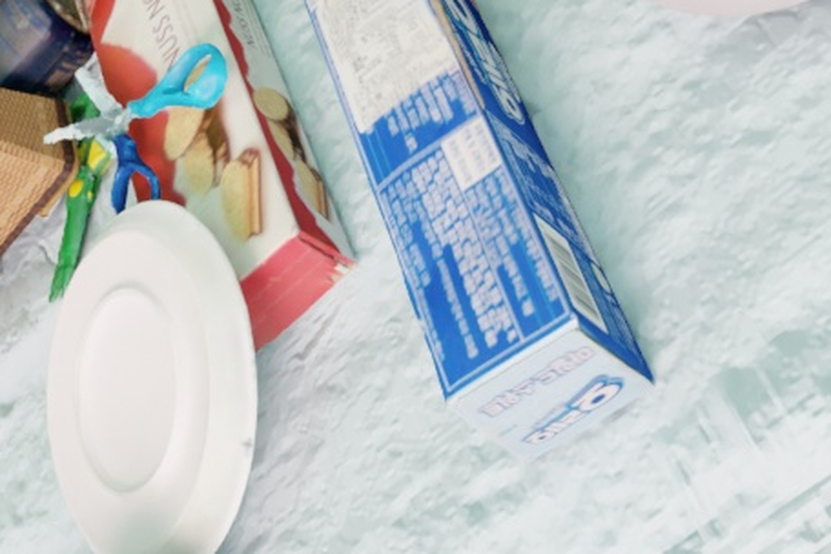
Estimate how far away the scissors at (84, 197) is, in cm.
83.3
